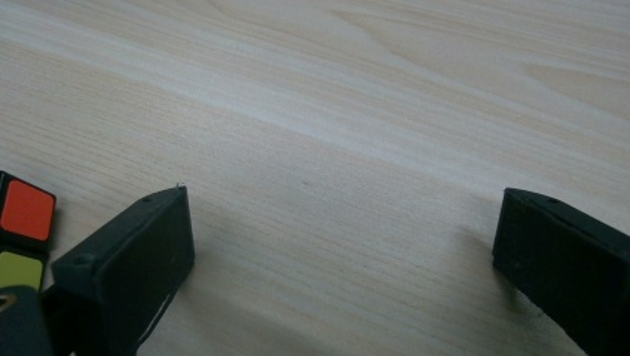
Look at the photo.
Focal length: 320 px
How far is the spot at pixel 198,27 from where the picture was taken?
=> 146 mm
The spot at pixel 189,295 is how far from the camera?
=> 93 mm
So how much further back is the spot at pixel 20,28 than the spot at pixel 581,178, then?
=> 36 mm
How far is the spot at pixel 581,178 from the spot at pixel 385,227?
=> 72 mm
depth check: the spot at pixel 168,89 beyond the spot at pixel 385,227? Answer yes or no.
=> yes
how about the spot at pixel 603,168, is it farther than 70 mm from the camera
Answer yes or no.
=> yes
